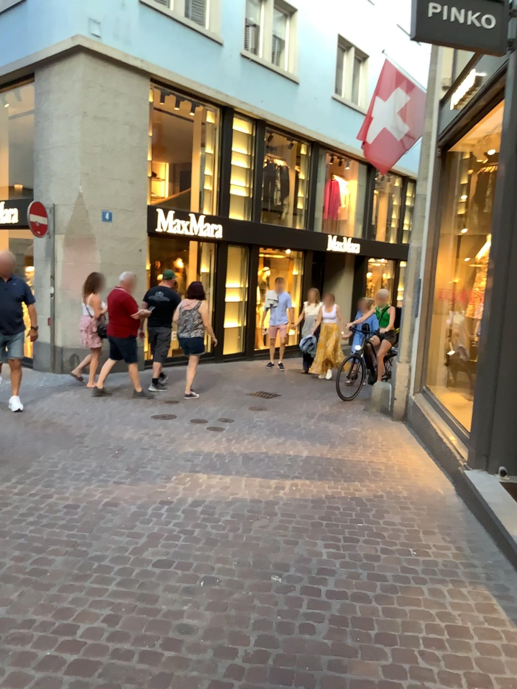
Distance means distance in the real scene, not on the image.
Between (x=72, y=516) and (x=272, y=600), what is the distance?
1.43 metres

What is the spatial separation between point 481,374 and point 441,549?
4.67 feet

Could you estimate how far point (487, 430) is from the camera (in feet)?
13.2

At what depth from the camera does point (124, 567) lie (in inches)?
110

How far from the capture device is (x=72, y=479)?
13.3ft

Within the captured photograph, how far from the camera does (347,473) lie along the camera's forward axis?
4.53 meters

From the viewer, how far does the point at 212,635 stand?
227 centimetres

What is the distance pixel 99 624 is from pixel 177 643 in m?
0.34

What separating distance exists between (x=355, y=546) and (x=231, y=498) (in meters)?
1.00

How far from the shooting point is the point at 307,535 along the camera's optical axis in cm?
329

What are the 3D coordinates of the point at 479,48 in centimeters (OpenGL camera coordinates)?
(145, 189, -377)

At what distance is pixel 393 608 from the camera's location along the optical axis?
2.52 metres

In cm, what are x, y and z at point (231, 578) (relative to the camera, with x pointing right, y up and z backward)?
(-12, -115, -273)

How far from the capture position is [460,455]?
4.55 meters

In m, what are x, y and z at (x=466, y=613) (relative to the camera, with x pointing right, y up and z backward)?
(0.91, -1.21, -2.51)

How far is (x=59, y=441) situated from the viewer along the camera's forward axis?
16.3 ft
